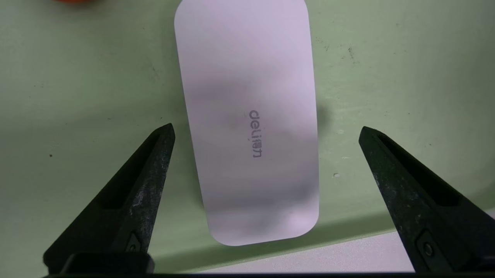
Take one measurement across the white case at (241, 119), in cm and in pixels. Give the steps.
Actual span ≈ 6.0 cm
Endpoints: (189, 125), (316, 112)
Span in the image = √((316 - 189)² + (125 - 112)²) = 128 px
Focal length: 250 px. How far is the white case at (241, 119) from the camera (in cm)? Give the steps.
Depth = focal length × actual span / span in the image = 250 × 6.0 / 128 = 11.7 cm
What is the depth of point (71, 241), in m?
0.063
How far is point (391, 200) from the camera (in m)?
0.094
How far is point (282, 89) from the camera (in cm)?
11.4
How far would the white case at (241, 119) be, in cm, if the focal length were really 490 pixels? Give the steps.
Depth = focal length × actual span / span in the image = 490 × 6.0 / 128 = 23.0 cm
